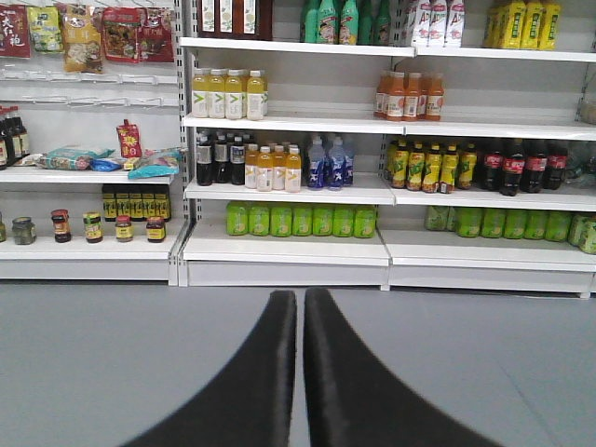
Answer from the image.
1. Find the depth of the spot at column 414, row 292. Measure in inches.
About 80.0 in from the camera.
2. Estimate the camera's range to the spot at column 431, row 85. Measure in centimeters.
Looks like 200.9 cm.
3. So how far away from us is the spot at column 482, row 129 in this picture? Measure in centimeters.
Its depth is about 188.1 cm.
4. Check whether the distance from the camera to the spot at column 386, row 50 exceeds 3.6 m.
No.
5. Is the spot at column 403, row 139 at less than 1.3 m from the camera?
No.
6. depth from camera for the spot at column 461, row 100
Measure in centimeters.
It's roughly 216.2 cm from the lens.
